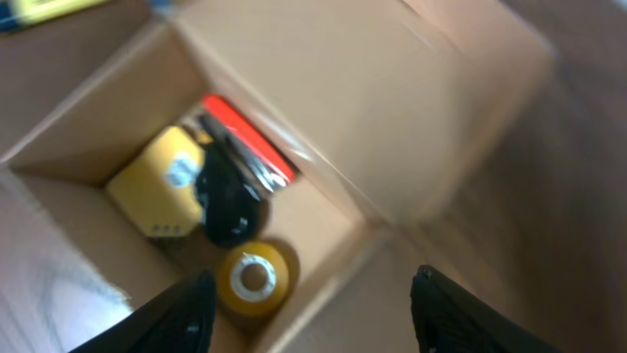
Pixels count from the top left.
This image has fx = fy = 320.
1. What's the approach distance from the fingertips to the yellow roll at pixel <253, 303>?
11.6 cm.
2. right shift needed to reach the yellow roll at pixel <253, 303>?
Nope.
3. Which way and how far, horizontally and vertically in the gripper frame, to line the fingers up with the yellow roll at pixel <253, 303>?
4.7 cm left, then 12.8 cm down.
